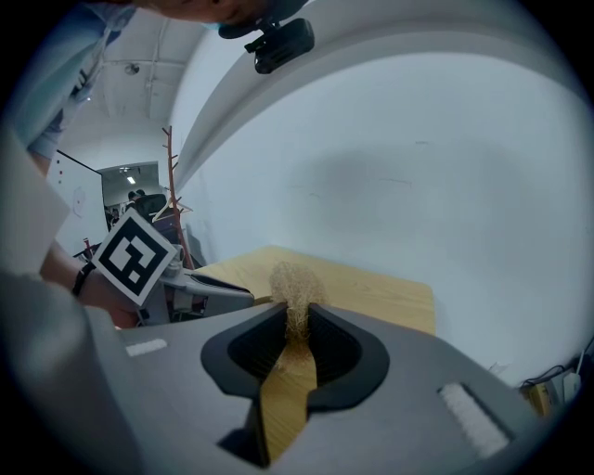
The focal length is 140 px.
Give me the range from the camera to the reddish coat rack at 172,185. Roughly is fine.
Answer:
874 mm
Which object has the greater depth, the spot at 412,275 or the spot at 220,297?
Answer:
the spot at 412,275
What distance is the spot at 401,247 from the camera at? Roughly is fine.
Answer:
275 mm
